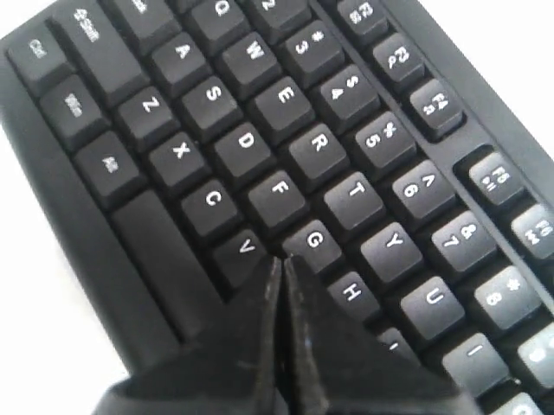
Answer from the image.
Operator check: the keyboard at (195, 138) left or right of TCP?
Left
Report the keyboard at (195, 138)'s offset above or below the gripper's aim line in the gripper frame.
Up by 40 mm
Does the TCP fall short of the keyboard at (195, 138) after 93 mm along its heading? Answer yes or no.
No
